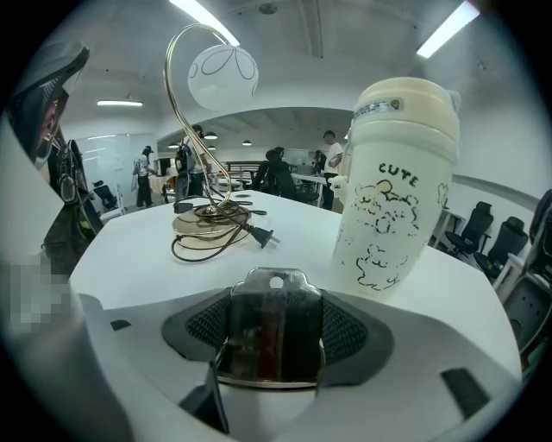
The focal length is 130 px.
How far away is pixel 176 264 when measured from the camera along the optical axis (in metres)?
0.163

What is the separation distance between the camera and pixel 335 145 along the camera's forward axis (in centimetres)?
205.7

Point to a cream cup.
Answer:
(396, 189)

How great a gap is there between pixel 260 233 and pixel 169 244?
17.6 cm

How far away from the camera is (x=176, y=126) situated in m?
2.765

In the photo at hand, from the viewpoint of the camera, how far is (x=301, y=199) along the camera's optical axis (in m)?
2.028

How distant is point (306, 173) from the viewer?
2.843 meters

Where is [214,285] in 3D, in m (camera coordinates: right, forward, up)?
(-0.078, 0.145, -0.077)

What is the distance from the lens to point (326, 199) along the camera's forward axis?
102.38 inches

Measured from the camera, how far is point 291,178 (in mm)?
2294

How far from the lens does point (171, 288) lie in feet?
0.416

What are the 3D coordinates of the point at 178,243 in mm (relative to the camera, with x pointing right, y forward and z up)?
(-179, 205, -37)
